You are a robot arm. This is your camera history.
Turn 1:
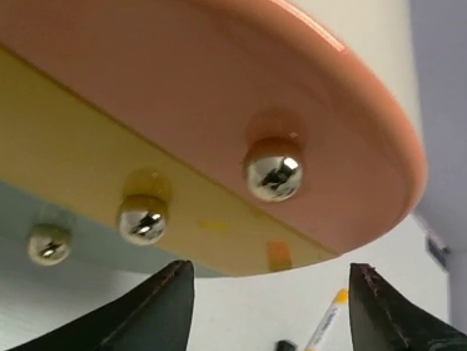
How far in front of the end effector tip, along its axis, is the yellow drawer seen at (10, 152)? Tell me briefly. The yellow drawer seen at (10, 152): 62 millimeters.
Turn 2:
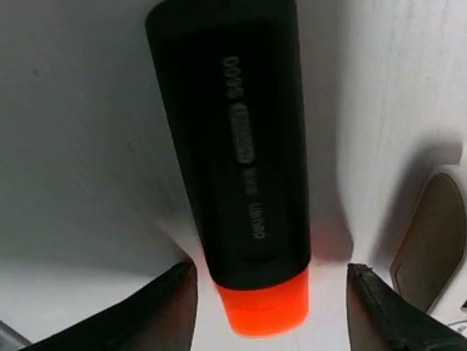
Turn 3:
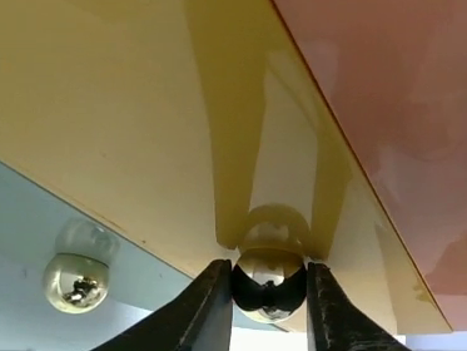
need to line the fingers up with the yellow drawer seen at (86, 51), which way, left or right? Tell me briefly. For the yellow drawer seen at (86, 51), it's left.
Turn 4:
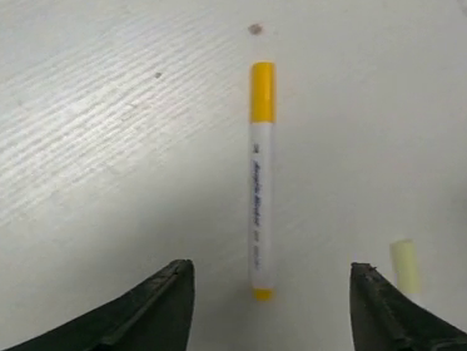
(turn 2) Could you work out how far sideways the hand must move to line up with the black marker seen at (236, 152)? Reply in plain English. 5 millimeters left to line up with the black marker seen at (236, 152).
